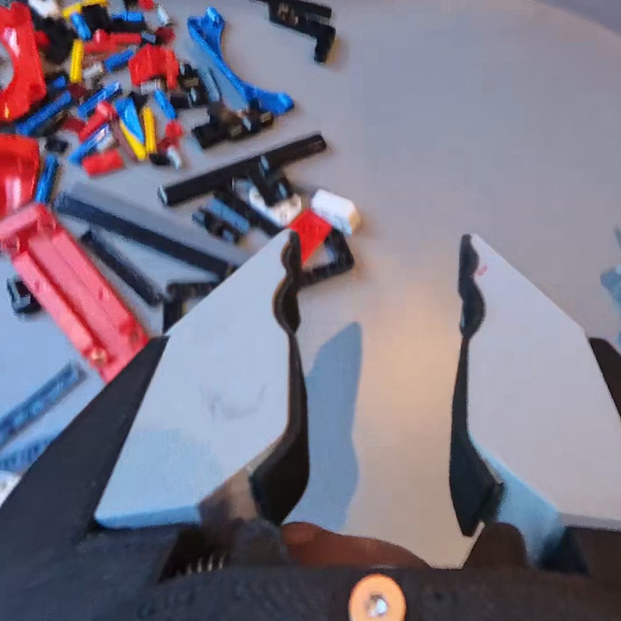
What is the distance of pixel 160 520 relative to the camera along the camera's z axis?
0.068m

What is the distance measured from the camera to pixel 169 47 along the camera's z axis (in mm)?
259

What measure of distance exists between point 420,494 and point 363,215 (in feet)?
0.450

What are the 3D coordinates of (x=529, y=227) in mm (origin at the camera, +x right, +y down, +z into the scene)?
(123, -47, 242)

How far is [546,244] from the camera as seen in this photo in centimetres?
24.0

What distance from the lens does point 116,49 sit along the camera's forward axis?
253 millimetres

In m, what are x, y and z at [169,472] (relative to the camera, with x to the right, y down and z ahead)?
(-0.019, 0.023, 0.073)

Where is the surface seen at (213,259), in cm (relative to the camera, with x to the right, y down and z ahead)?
(-4.2, -2.5, 22.5)

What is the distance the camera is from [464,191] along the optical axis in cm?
24.6

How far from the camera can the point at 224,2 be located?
267mm

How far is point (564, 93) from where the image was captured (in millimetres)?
263

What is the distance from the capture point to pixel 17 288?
0.221 m

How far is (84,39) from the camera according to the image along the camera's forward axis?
25.3cm
